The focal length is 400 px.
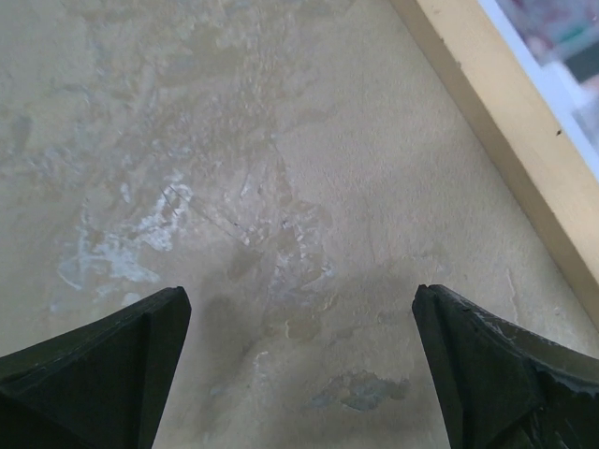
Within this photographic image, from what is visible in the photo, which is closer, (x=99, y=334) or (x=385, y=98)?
(x=99, y=334)

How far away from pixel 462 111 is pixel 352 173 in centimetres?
5.3

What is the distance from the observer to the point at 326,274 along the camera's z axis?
16.4 centimetres

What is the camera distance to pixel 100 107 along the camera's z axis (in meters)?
0.187

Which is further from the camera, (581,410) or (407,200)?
(407,200)

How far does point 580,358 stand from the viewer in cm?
7.8

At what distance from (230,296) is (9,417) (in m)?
0.101

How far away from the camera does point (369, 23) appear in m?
0.176

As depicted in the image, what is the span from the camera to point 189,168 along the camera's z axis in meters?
0.178

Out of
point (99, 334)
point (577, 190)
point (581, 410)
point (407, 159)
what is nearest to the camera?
point (581, 410)

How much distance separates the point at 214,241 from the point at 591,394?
14.1 cm

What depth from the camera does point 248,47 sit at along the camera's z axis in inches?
7.15

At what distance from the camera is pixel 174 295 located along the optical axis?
138 millimetres

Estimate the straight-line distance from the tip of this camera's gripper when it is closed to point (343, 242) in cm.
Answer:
3.0

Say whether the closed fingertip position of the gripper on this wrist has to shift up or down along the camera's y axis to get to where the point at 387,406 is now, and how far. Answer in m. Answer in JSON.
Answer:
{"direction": "down", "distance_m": 0.045}

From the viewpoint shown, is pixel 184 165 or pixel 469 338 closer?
pixel 469 338

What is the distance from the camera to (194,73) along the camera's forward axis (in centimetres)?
18.3

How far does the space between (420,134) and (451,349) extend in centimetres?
9.0

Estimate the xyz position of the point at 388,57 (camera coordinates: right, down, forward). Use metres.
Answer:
(0.039, -0.072, 0.173)

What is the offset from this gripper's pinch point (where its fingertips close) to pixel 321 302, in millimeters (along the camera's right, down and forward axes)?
(7, 5, 15)

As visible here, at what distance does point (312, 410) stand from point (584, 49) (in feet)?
0.595

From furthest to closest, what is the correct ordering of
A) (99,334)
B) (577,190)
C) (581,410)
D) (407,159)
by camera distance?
(407,159) > (577,190) > (99,334) > (581,410)

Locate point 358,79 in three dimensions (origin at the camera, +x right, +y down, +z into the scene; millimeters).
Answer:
(26, -63, 173)

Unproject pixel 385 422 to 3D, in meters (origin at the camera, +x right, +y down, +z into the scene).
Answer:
(0.034, 0.077, 0.154)

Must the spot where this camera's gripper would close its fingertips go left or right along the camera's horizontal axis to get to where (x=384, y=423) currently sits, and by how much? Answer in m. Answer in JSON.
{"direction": "right", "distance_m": 0.031}

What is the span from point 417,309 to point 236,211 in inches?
3.33

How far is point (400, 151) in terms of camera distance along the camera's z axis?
0.167m
